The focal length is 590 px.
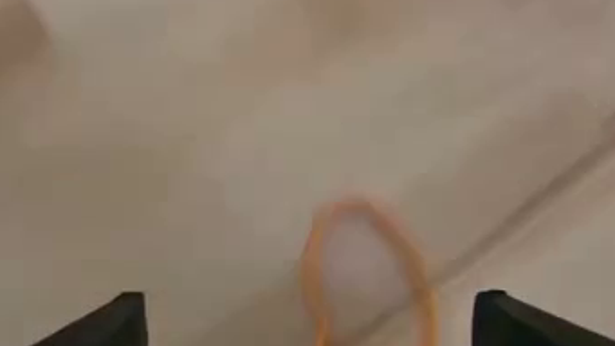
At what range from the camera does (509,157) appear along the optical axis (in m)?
0.217

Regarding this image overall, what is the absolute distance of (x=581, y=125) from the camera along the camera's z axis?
0.222 m

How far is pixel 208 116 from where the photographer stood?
20.7cm

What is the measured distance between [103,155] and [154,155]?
0.018 m

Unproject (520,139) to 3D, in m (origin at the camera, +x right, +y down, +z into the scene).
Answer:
(0.076, -0.012, 0.219)

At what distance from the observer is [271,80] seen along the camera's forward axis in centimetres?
21.2

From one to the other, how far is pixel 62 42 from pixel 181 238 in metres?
0.083

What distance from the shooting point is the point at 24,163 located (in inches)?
7.72

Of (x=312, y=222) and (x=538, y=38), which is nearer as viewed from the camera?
(x=312, y=222)

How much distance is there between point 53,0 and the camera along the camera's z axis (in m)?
0.208

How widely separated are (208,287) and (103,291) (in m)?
0.036

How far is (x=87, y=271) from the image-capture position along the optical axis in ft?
0.630

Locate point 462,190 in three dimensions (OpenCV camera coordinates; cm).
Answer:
(5.4, 0.6, 21.3)

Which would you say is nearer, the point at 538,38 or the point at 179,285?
the point at 179,285

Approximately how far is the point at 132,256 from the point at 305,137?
0.240ft

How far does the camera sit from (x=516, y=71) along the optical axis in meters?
0.223
